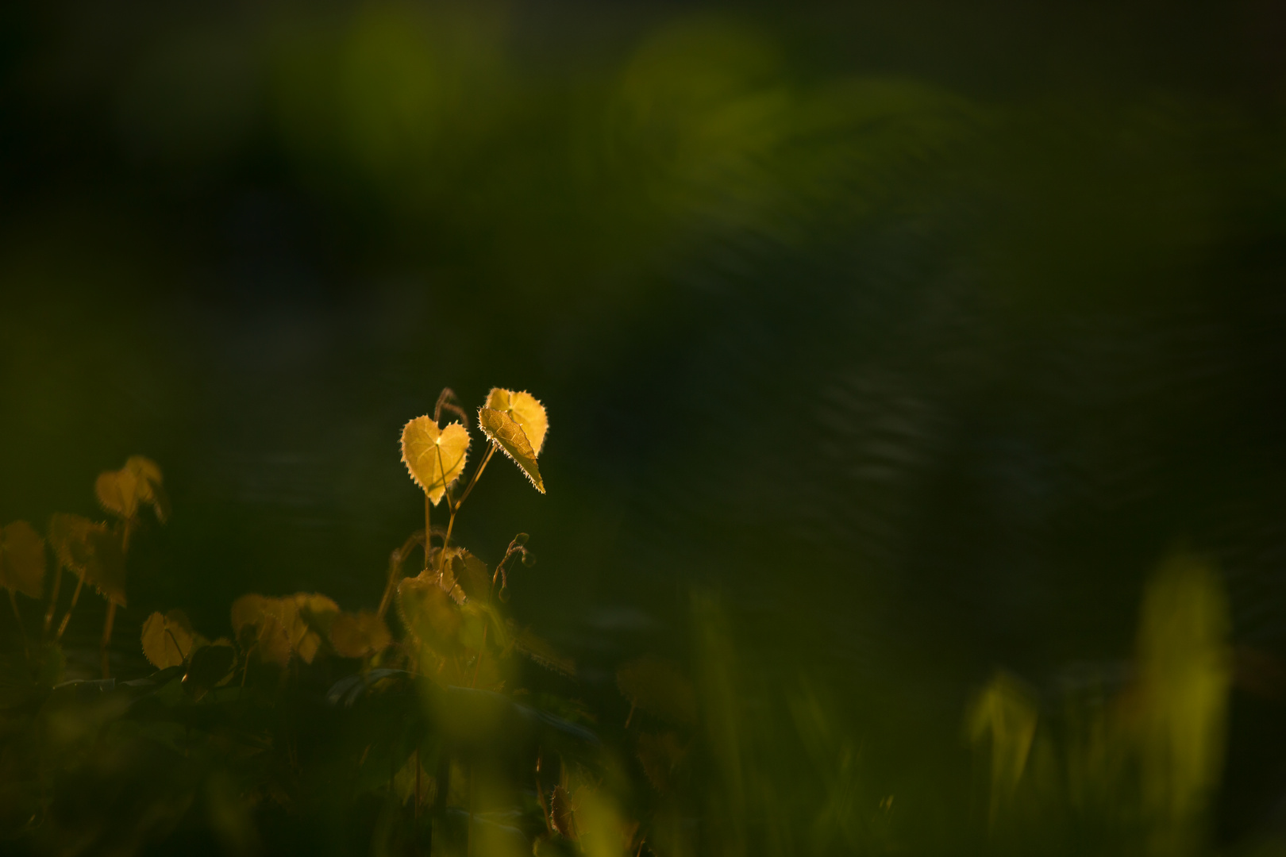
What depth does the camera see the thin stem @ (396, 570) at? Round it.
51 cm
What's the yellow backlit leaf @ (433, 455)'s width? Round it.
2 cm
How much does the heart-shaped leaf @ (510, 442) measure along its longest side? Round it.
3 cm
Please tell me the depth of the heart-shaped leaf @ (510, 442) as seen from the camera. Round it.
45 cm
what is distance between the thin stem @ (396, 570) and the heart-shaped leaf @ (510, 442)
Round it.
9 cm
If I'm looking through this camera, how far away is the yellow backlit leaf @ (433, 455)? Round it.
46 cm
